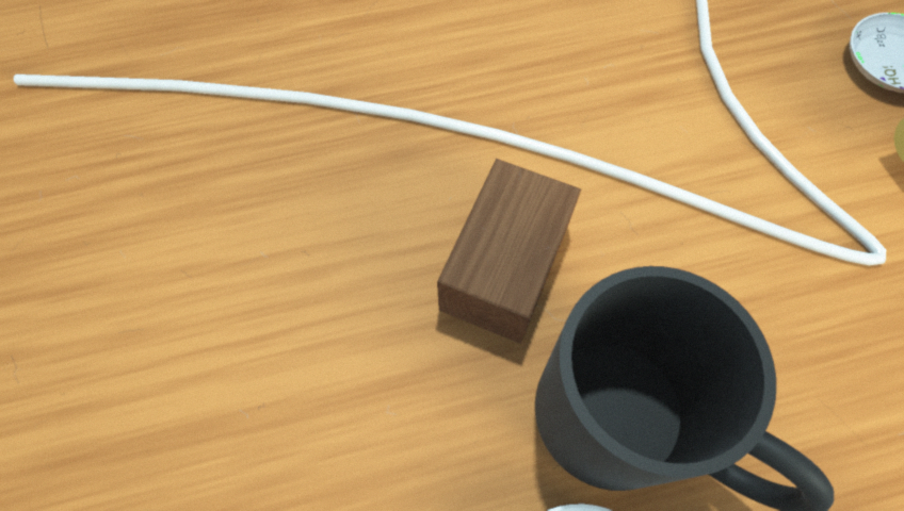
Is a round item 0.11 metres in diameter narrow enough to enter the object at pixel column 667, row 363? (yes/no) No.
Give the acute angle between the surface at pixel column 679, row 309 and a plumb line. 1 deg.
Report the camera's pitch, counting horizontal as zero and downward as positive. 65 deg.
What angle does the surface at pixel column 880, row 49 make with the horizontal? 0 deg.
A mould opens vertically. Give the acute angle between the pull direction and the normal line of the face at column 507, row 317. 90 deg.
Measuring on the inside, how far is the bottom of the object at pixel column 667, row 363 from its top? 0.08 metres.
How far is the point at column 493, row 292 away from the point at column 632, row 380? 0.08 metres.
